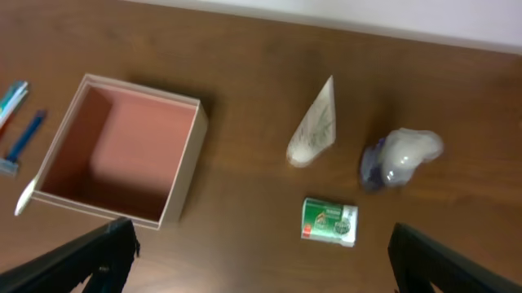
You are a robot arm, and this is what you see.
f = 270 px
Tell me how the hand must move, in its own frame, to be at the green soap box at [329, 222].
11.1 centimetres right, then 21.8 centimetres down, then 26.3 centimetres forward
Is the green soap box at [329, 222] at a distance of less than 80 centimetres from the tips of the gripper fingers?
yes
